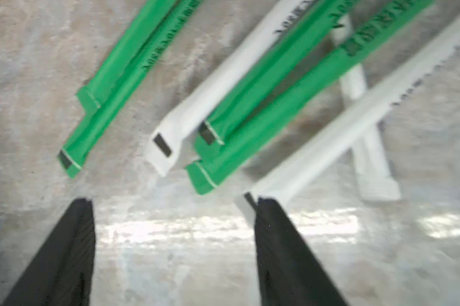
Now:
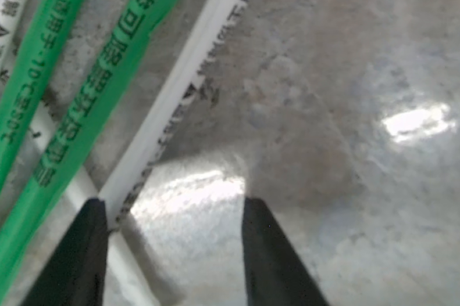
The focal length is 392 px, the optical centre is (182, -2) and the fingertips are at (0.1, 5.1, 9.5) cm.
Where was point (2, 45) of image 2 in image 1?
out of view
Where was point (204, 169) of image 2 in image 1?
[455, 81]
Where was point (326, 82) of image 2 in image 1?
out of view
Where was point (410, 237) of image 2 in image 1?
out of view
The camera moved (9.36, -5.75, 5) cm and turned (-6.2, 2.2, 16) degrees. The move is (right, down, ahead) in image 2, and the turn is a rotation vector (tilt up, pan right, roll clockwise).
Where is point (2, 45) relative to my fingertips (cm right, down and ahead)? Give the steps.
Match in image 1: out of view, so can't triangulate
Depth ~ 9.7 cm
Right of the camera = (x - centre x) * depth / focal length = (2 - 182) * 9.7 / 392 = -4.5 cm
Down from the camera = (y - centre y) * depth / focal length = (45 - (-2)) * 9.7 / 392 = 1.2 cm
From the fingertips = (right, down, depth) - fingertips = (-4.5, 1.2, 9.7) - (0.1, 5.1, 9.5) = (-4.6, -3.9, 0.2) cm
Between the fingers? no
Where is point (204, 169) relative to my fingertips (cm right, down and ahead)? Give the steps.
Match in image 1: (455, 81)
Lens distortion: small
Corrected for the turn = (455, 81) rotated by (6.2, -2.2, -16) degrees = (438, -37)
Parallax in x = 438 - 204 = 234 px
Pixels from centre = 438 - 182 = 256 px
Depth = (focal length * move right - pixels from centre * move ahead) / parallax = (392 * 9.36 - 256 * 5) / 234 = (3669.12 - 1280) / 234 = 2389.12 / 234 = 10.2 cm
Right of the camera ~ 0.6 cm
Down from the camera ~ 4.2 cm
From the fingertips = (right, down, depth) - fingertips = (0.6, 4.2, 10.2) - (0.1, 5.1, 9.5) = (0.5, -0.9, 0.7) cm
Between the fingers? maybe
